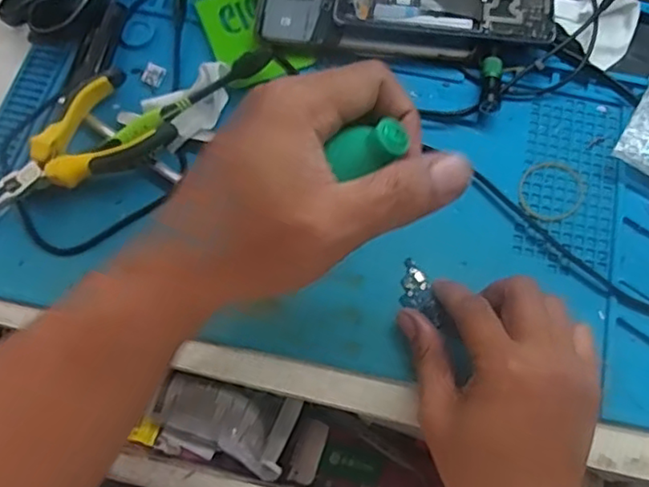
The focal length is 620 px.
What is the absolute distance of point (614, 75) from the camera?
1.409ft

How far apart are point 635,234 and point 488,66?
154 mm

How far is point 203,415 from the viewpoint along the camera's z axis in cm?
46.2

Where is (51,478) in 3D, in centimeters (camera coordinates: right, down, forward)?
(-12.7, 11.2, 31.8)

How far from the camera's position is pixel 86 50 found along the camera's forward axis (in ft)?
1.530

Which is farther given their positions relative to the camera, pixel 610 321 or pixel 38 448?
pixel 610 321

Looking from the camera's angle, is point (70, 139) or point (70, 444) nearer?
point (70, 444)

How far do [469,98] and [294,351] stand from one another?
213 mm

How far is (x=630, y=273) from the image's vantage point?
38.1 cm

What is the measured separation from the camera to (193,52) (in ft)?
1.537

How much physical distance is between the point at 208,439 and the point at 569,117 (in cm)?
34.8

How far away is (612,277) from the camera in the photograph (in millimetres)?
382

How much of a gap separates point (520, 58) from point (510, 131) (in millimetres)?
55

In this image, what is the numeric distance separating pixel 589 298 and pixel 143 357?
0.264 meters

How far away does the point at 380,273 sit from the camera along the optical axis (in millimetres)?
399

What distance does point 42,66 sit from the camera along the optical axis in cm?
47.0

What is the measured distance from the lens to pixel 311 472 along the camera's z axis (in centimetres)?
46.6

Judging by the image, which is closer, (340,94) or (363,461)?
(340,94)

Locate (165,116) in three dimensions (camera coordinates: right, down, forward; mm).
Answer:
(-102, -83, 424)

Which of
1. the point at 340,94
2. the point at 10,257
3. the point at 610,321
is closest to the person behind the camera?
the point at 340,94

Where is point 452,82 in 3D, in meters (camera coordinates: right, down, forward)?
(0.093, -0.117, 0.436)

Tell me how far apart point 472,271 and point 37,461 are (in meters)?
0.257

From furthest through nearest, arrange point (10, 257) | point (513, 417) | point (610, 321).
point (10, 257)
point (610, 321)
point (513, 417)
